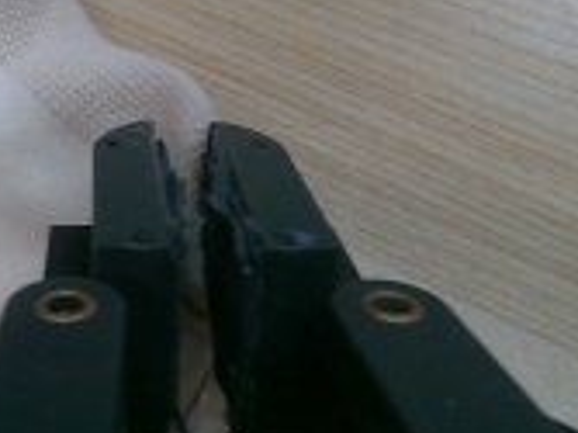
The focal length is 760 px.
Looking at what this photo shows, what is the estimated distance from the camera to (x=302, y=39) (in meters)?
0.130

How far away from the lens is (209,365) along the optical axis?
0.293 feet

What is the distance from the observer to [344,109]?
126 millimetres

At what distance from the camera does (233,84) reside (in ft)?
0.410

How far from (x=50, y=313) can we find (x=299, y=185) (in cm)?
3.1

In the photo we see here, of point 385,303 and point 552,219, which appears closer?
point 385,303

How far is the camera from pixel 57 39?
0.098m

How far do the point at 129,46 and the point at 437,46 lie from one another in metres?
0.052

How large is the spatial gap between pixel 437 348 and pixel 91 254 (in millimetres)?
32

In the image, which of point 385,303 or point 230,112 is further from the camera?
point 230,112

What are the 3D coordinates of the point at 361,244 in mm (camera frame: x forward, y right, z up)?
(117, 10, -4)

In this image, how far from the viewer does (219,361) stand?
0.086 metres

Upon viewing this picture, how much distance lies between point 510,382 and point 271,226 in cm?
2.5

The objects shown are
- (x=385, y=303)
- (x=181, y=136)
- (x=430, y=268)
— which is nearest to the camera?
(x=385, y=303)

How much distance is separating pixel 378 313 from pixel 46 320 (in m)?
0.030

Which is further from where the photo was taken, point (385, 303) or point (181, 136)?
point (181, 136)

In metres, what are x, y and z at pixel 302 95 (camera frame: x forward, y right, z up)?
(0.126, 0.002, 0.020)

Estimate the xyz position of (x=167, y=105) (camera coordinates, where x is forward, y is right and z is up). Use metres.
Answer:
(0.096, -0.016, 0.014)

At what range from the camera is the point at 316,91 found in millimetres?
126

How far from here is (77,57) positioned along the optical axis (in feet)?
0.314

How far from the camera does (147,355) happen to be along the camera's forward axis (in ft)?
0.239

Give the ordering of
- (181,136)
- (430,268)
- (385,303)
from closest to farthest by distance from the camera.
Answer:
(385,303) < (181,136) < (430,268)
